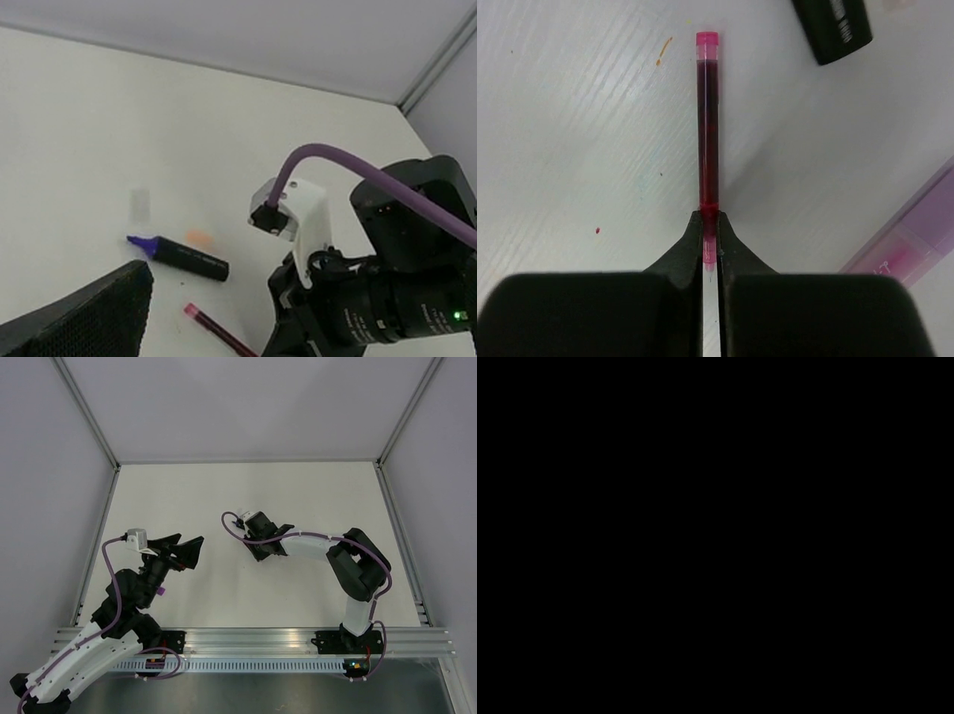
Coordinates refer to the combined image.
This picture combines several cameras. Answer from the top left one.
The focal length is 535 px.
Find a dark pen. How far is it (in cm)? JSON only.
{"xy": [191, 261], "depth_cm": 49.2}
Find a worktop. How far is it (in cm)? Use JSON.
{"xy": [3, 147], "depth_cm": 48.4}
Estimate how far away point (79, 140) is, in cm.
53.9
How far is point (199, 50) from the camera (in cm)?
78.1
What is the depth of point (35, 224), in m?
0.45
